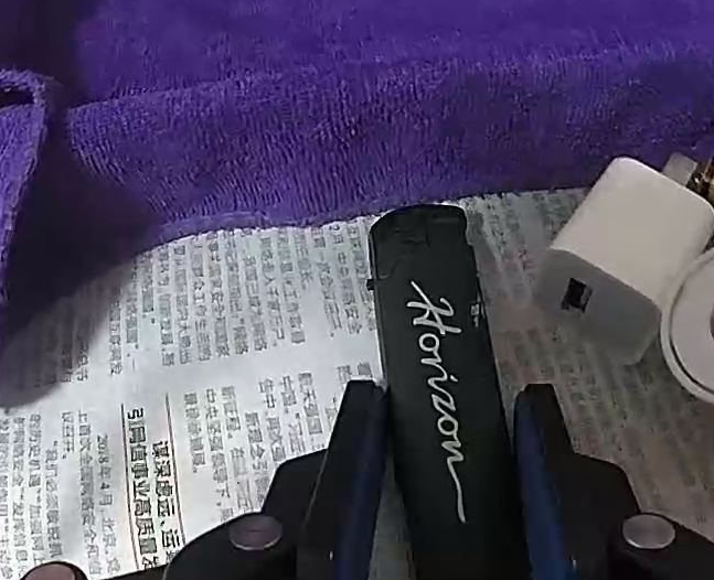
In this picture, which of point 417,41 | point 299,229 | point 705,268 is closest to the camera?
point 705,268

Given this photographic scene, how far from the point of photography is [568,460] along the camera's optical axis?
9.4 cm

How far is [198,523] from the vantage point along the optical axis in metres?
0.122

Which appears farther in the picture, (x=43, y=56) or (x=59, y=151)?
(x=43, y=56)

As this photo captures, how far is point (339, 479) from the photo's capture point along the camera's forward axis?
3.75 inches

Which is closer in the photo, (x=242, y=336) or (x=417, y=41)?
(x=242, y=336)

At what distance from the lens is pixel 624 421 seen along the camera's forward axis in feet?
0.414

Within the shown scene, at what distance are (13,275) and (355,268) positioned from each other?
0.240 feet

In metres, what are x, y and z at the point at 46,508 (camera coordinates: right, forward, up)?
(-0.064, 0.123, -0.045)

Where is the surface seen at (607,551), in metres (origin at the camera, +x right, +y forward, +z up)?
(0.030, 0.075, -0.033)

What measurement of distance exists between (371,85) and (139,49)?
89mm

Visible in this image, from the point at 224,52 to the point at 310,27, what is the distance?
26 millimetres

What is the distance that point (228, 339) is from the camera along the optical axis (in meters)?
0.141

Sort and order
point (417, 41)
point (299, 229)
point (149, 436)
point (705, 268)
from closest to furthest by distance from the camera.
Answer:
point (705, 268) → point (149, 436) → point (299, 229) → point (417, 41)

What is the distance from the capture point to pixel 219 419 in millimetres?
132

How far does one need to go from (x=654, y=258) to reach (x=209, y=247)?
0.096 meters

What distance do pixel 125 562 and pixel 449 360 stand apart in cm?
7.4

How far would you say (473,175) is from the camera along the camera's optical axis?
148mm

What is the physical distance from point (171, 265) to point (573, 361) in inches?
3.56

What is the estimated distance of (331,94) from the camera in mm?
127

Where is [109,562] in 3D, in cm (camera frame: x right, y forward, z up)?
(-4.9, 11.8, -5.3)

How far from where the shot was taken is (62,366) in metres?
0.139

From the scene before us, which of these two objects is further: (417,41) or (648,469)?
(417,41)
